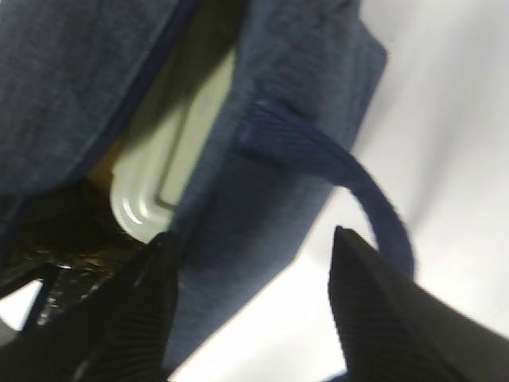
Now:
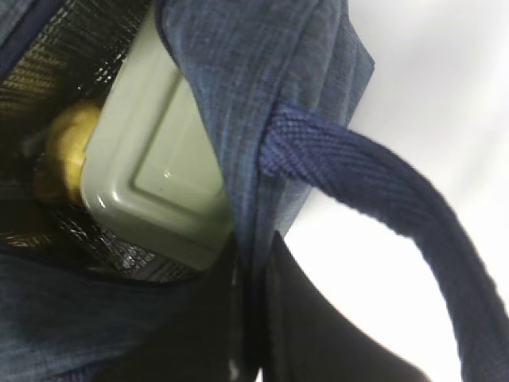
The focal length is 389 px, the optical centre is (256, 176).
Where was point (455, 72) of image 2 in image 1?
out of view
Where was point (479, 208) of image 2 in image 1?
out of view
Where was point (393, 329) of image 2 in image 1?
out of view
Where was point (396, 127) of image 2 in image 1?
out of view
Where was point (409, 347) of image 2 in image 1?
out of view
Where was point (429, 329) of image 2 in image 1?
out of view
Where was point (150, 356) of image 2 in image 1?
on the gripper
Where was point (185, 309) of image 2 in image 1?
on the gripper
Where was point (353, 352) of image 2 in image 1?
on the gripper
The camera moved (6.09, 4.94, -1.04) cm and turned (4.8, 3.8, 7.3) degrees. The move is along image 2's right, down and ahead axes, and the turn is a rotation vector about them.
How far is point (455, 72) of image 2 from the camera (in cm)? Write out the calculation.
Match in image 1: out of view, so can't triangulate
Depth by eye ≈ 26.7 cm
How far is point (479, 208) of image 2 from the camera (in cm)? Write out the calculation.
Match in image 1: out of view, so can't triangulate
Depth by eye ≈ 26.0 cm
